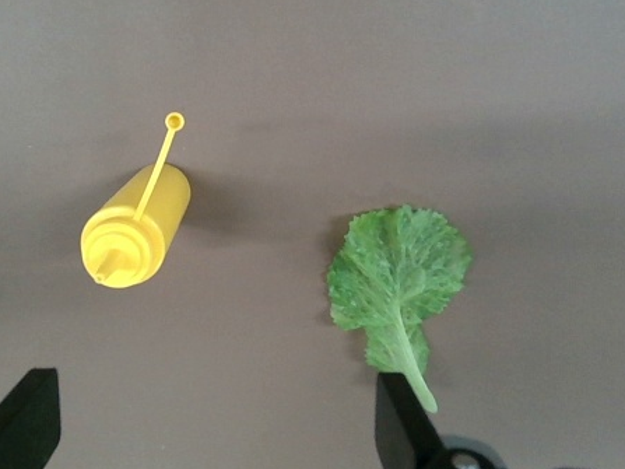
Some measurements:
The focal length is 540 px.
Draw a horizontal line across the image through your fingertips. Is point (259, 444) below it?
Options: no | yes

yes

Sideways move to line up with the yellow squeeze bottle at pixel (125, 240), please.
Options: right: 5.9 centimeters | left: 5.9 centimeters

left: 5.9 centimeters

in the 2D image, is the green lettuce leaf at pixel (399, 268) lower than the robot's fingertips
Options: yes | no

no

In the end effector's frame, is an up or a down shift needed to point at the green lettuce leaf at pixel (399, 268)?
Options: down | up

down

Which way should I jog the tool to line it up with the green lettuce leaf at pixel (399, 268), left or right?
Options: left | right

right

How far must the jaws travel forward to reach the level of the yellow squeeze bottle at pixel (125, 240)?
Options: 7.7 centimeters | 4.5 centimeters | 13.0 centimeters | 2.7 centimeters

13.0 centimeters

